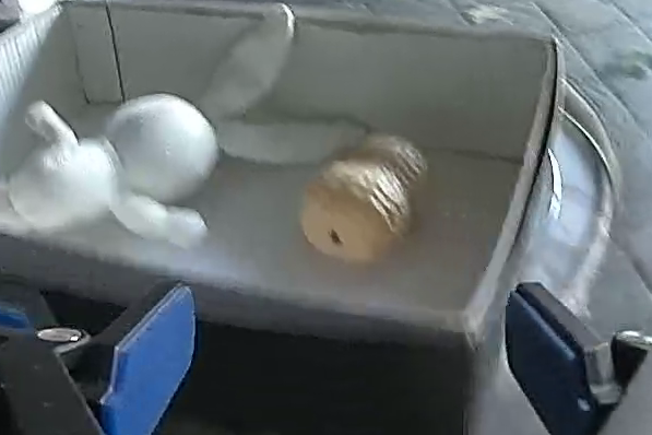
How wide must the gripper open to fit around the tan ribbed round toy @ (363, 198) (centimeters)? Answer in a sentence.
The physical width of the tan ribbed round toy @ (363, 198) comes out to 4.4 centimeters.

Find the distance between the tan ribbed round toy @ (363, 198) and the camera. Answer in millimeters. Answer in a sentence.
Measured from the camera, the tan ribbed round toy @ (363, 198) is 326 millimeters away.

